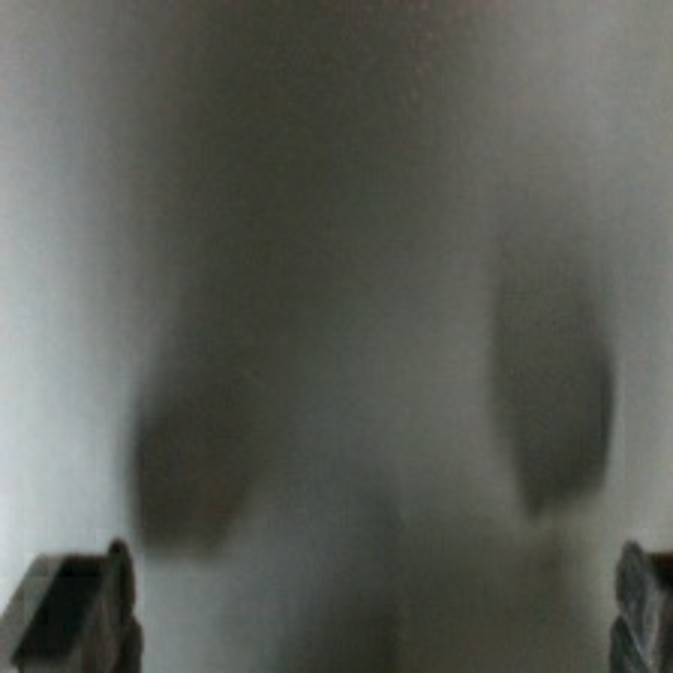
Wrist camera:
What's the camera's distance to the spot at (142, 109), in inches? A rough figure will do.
3

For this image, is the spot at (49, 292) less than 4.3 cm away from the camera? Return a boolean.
False

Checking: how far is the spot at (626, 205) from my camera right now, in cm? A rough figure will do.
8

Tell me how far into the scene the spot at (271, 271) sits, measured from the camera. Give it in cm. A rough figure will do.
8

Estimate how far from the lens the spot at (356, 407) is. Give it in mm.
88

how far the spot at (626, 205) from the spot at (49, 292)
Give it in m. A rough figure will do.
0.10

